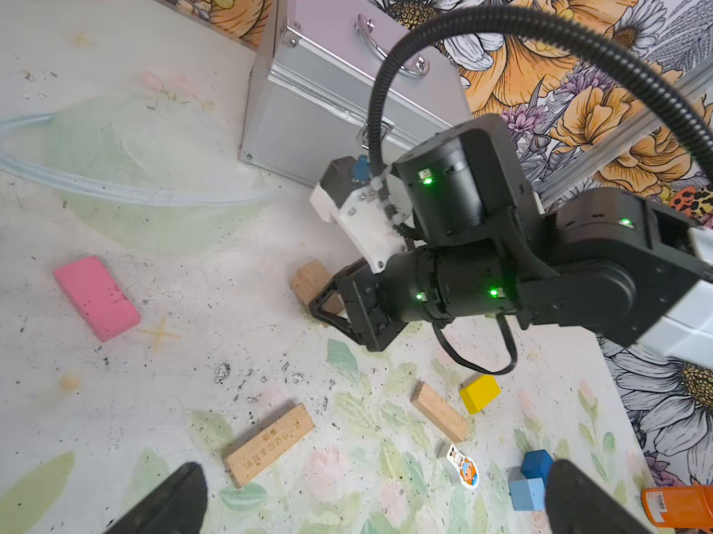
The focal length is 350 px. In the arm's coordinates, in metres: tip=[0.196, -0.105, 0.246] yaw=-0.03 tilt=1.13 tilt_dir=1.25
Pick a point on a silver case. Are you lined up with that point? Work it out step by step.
Silver case: at (316, 66)
Spot straight below the gripper: (205, 516)
Error right in the image ≈ -0.012 m (measured parallel to the ground, though from here the point appears right of the landing spot)
Error up in the image ≈ 0.340 m
Image right, in the arm's axes = (cos(yaw), sin(yaw)) = (cos(-0.03), sin(-0.03)) = (1.000, -0.030)
Image up, in the arm's axes = (-sin(yaw), cos(yaw)) = (0.030, 1.000)
Move = error right * image right + error up * image up = -0.012 * (1.000, -0.030) + 0.340 * (0.030, 1.000) = (-0.002, 0.340) m
Goal = tip + move = (0.196, -0.105) + (-0.002, 0.340) = (0.194, 0.235) m
Distance to move = sqrt((-0.002)^2 + 0.340^2) = 0.340 m
Lined up (within 0.02 m)? 0.340 >= 0.02, so no
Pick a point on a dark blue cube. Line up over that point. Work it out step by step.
Dark blue cube: at (538, 460)
Spot straight below the gripper: (205, 516)
Error right in the image ≈ 0.380 m
Error up in the image ≈ 0.059 m
Image right, in the arm's axes = (cos(yaw), sin(yaw)) = (cos(-0.03), sin(-0.03)) = (1.000, -0.030)
Image up, in the arm's axes = (-sin(yaw), cos(yaw)) = (0.030, 1.000)
Move = error right * image right + error up * image up = 0.380 * (1.000, -0.030) + 0.059 * (0.030, 1.000) = (0.382, 0.048) m
Goal = tip + move = (0.196, -0.105) + (0.382, 0.048) = (0.578, -0.057) m
Distance to move = sqrt(0.382^2 + 0.048^2) = 0.385 m
Lined up already (within 0.02 m)? 0.385 >= 0.02, so no
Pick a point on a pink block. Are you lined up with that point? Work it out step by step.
Pink block: at (107, 311)
Spot straight below the gripper: (205, 516)
Error right in the image ≈ -0.105 m
Error up in the image ≈ 0.124 m
Image right, in the arm's axes = (cos(yaw), sin(yaw)) = (cos(-0.03), sin(-0.03)) = (1.000, -0.030)
Image up, in the arm's axes = (-sin(yaw), cos(yaw)) = (0.030, 1.000)
Move = error right * image right + error up * image up = -0.105 * (1.000, -0.030) + 0.124 * (0.030, 1.000) = (-0.101, 0.127) m
Goal = tip + move = (0.196, -0.105) + (-0.101, 0.127) = (0.095, 0.022) m
Distance to move = sqrt((-0.101)^2 + 0.127^2) = 0.162 m
Lined up (within 0.02 m)? 0.162 >= 0.02, so no
